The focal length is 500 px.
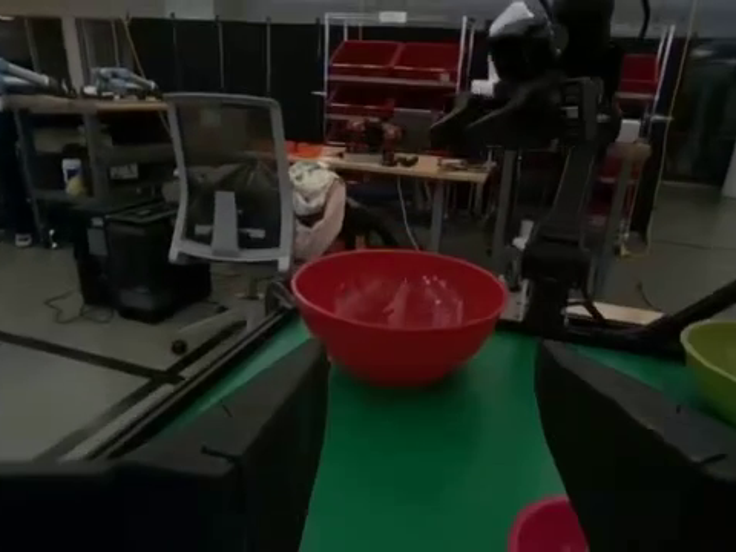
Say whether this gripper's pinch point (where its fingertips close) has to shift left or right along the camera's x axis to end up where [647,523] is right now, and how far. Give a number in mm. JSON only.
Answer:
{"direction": "right", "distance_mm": 22}

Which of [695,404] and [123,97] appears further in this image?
[123,97]

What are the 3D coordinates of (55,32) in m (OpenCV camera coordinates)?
(-2.917, -2.279, 4.812)

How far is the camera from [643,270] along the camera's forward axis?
3.441 metres

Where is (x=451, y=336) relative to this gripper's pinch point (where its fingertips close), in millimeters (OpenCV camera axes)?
(69, 42, 394)

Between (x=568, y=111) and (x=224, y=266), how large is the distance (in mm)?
1850

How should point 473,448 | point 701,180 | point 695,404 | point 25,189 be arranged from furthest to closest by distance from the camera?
point 701,180, point 25,189, point 695,404, point 473,448

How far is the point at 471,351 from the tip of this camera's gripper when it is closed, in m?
0.448

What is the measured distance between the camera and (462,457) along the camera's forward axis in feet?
1.575

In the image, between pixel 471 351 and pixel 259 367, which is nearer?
pixel 471 351

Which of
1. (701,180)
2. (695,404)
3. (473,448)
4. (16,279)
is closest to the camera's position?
(473,448)

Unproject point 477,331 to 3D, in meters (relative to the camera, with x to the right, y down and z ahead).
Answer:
(0.116, 0.059, 0.516)

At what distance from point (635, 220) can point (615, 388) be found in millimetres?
4274

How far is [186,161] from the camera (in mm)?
2093

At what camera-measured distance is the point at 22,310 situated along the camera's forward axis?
267.1 centimetres

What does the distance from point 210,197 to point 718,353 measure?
1890mm

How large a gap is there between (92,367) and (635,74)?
3719 millimetres

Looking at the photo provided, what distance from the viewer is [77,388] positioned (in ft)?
6.651

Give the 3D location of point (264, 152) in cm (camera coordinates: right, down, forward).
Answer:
(-40.8, -49.1, 200.5)

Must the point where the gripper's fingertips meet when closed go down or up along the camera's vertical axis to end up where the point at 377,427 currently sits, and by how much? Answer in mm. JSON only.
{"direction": "down", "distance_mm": 139}

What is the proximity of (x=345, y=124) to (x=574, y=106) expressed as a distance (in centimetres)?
325.7

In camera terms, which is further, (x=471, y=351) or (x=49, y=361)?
(x=49, y=361)

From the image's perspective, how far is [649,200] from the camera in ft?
12.225

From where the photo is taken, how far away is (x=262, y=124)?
77.06 inches

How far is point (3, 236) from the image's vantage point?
12.292 ft

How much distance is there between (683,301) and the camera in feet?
9.662

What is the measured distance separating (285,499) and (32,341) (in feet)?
9.079
